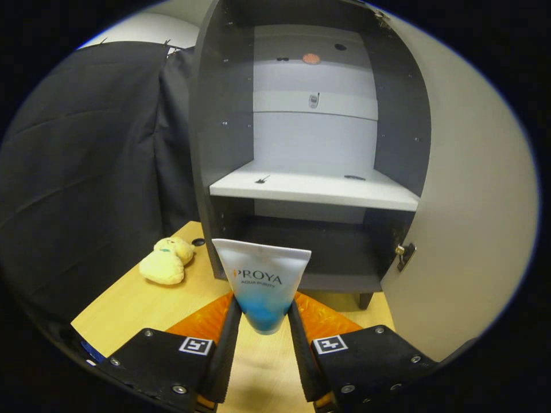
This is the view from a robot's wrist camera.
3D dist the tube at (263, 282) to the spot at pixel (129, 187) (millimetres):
914
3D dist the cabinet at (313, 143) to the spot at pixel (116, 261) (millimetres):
1026
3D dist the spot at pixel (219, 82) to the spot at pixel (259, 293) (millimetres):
350
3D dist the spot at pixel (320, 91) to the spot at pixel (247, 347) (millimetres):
714
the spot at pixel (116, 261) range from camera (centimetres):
64
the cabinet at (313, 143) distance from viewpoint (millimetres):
476
